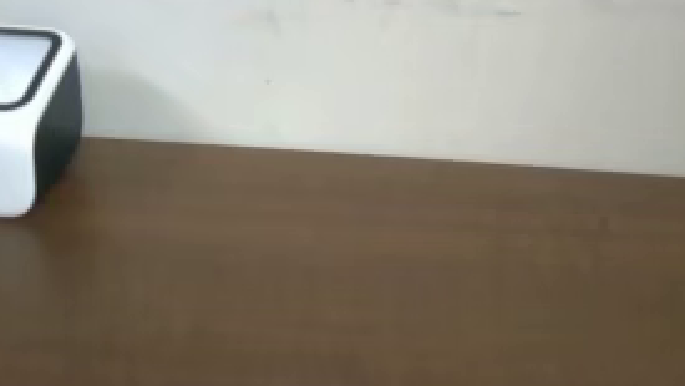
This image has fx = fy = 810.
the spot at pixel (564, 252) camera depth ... 51.0 cm
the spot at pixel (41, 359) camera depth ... 39.0 cm
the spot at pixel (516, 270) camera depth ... 48.8 cm
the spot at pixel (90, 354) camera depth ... 39.4 cm
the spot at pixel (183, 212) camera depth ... 53.7 cm
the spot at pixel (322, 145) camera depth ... 64.6 cm
